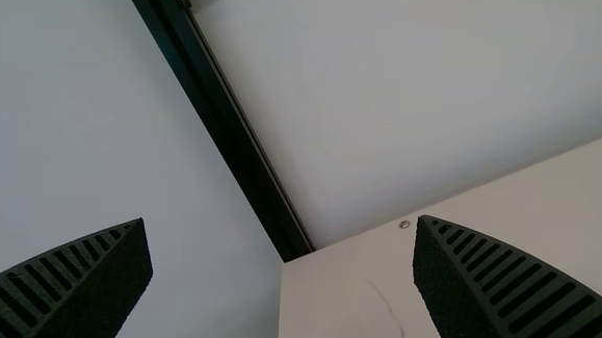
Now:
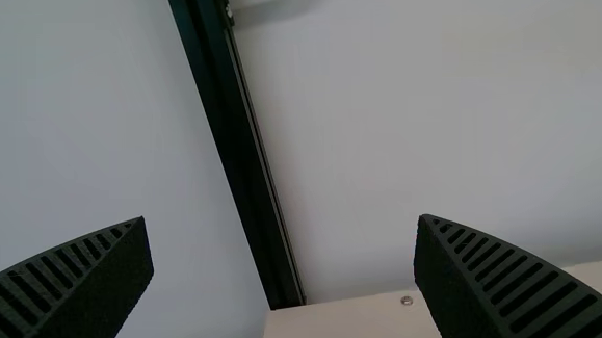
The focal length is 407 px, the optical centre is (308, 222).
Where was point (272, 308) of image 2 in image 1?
[285, 261]
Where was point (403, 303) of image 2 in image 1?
[402, 226]
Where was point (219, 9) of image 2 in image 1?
out of view
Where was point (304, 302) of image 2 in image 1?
[312, 248]
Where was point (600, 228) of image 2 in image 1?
[576, 121]
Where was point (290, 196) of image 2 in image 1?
[279, 154]
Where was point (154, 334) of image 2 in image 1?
[188, 314]
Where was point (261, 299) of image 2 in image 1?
[273, 255]
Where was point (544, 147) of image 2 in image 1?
[501, 54]
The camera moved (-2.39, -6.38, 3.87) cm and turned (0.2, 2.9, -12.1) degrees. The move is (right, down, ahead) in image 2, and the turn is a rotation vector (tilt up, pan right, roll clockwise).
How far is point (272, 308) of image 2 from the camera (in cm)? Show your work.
In image 1: (285, 261)
Lens distortion: small
Corrected for the turn = (285, 261) rotated by (-0.2, -2.9, 12.1) degrees = (257, 255)
Parallax in y = 255 - 308 = -53 px
Pixels from centre = 255 - 222 = 33 px
Depth = (focal length · move down - pixels from centre · move ahead) / parallax = (407 · (-6.38) - 33 · 3.87) / (-53) = (-2596.66 - 127.71) / (-53) = -2724.37 / (-53) = 51.4 cm
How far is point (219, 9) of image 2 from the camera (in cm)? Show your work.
In image 1: out of view, so can't triangulate
Depth by eye ≈ 37.1 cm
